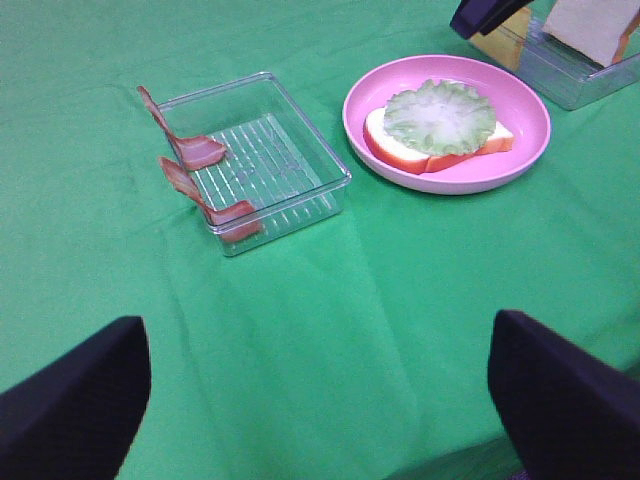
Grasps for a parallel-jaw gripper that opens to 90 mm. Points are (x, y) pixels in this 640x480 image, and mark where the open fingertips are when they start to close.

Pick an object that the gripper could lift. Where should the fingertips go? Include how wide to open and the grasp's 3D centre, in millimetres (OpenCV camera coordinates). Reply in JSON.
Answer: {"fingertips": [[141, 129], [172, 118]], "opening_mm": 30, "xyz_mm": [-151, -89, 466]}

